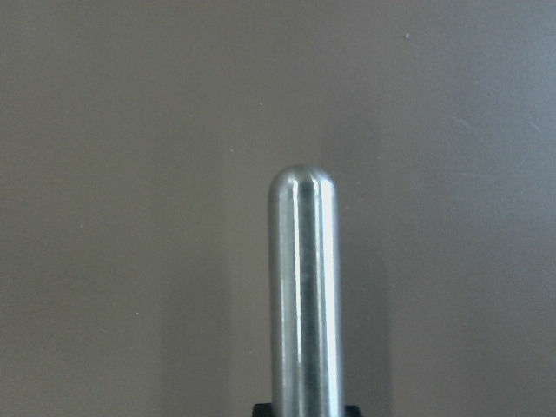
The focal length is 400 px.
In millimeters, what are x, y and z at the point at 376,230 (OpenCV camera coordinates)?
(48, 10, 199)

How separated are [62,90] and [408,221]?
0.173m

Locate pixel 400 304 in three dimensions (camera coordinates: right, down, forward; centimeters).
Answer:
(6.0, 4.6, 19.9)

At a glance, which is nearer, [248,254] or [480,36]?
[248,254]

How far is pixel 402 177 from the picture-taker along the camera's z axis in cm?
20.2

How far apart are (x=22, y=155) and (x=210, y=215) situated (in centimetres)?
8.6

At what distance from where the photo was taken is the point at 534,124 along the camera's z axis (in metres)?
0.214

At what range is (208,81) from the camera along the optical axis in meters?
0.189

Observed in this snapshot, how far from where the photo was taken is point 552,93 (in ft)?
0.710

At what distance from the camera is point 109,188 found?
0.181 m

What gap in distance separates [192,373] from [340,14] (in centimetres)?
18.5

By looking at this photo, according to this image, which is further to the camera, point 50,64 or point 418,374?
point 418,374

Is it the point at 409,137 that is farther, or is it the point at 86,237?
the point at 409,137

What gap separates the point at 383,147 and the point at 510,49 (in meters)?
0.090

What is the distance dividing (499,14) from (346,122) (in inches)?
4.15

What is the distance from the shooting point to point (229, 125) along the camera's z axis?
189 millimetres

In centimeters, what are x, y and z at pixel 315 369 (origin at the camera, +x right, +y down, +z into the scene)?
(1.5, 6.4, 16.3)

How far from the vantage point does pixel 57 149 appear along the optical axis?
0.584 ft

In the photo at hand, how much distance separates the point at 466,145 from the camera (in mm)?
208

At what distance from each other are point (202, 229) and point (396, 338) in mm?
108

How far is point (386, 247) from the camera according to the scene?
19.9 cm
